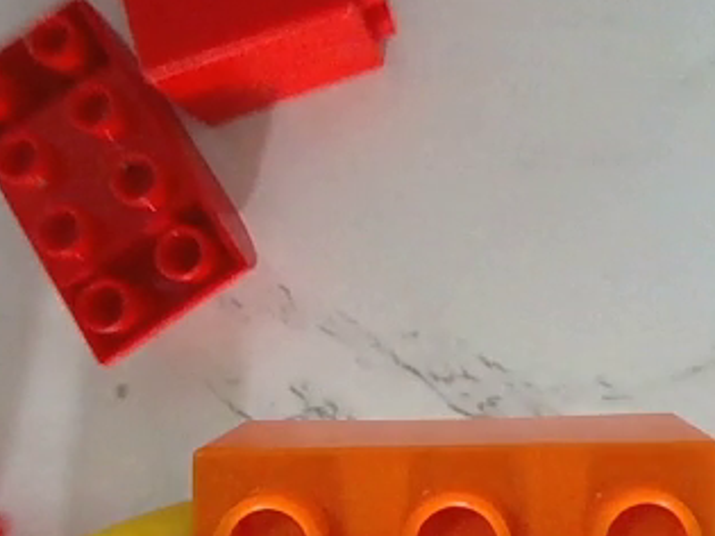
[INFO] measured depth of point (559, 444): 3.2 inches.
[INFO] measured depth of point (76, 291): 6.5 inches.
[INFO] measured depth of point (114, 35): 6.9 inches.
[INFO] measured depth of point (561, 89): 6.7 inches.
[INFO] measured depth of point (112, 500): 7.0 inches.
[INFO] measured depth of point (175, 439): 7.0 inches.
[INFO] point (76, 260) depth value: 6.5 inches.
